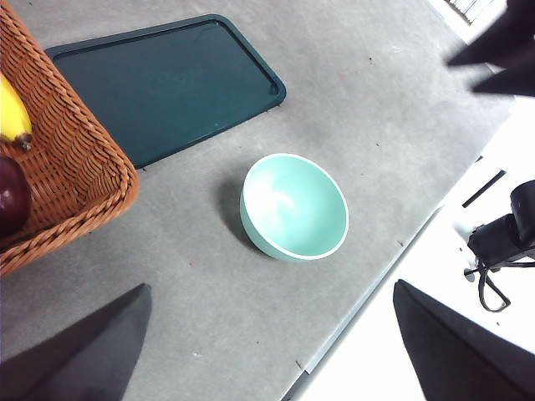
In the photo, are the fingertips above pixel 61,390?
Yes.
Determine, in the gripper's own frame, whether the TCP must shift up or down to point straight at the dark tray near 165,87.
Up.
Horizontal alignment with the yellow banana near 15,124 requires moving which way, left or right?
Left.
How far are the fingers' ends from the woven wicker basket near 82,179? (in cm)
27.5 centimeters.
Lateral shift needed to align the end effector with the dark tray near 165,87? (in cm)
12.9 centimeters left.
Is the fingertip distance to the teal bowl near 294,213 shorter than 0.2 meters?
No.
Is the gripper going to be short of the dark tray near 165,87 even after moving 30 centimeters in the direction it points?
Yes.
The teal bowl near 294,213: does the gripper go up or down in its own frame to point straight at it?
Down.
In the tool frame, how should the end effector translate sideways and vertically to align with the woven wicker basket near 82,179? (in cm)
16.9 centimeters left and 2.8 centimeters down.
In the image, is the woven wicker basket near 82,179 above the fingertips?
Yes.
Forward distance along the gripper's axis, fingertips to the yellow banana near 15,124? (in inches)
8.1 inches.
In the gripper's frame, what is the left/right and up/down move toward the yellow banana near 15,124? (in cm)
21.0 centimeters left and 2.1 centimeters up.
